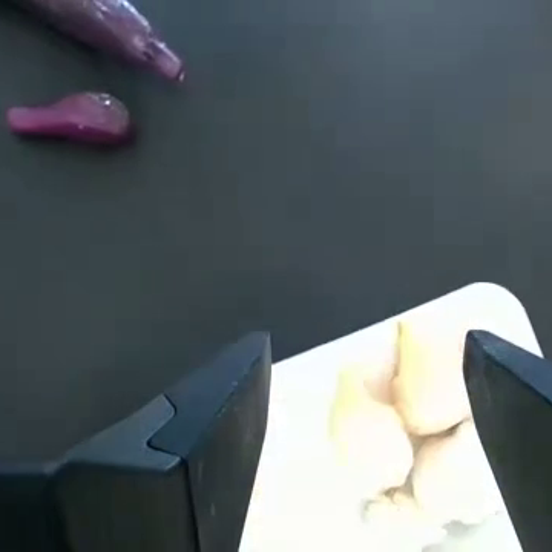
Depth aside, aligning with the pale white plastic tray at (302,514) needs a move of 0.029 m left and 0.157 m down.
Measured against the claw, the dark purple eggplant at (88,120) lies left.
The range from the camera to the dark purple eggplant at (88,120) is 0.252 m.
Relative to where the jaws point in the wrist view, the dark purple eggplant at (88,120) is 0.042 m up.
